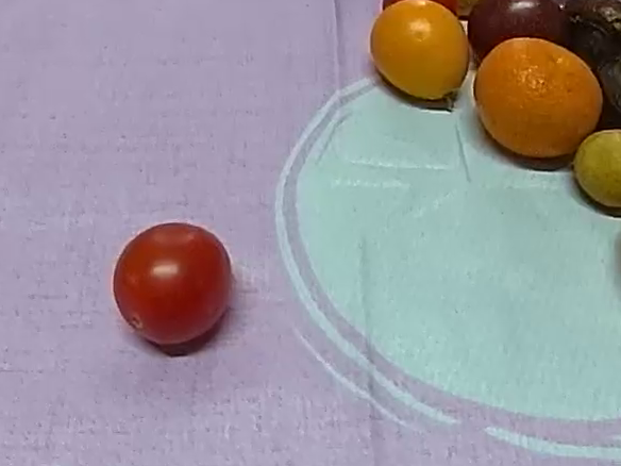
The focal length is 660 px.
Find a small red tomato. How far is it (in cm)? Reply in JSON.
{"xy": [174, 267], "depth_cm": 15.0}
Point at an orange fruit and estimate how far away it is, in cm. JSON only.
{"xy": [535, 94], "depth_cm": 19.6}
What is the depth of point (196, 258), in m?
0.153
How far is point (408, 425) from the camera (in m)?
0.153
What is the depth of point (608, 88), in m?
0.216
